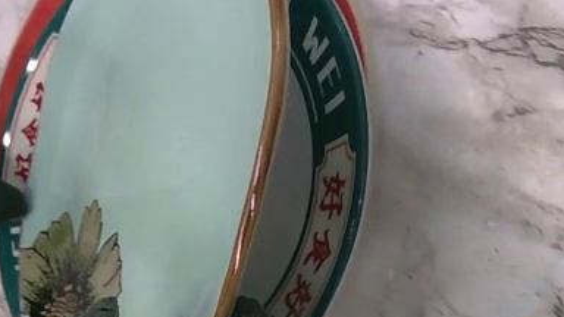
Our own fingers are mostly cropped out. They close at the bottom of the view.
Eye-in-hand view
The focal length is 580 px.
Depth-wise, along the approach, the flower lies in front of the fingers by 6.6 cm.
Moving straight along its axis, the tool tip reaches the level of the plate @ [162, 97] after 7.4 cm.
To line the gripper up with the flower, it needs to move 4.9 cm to the left.
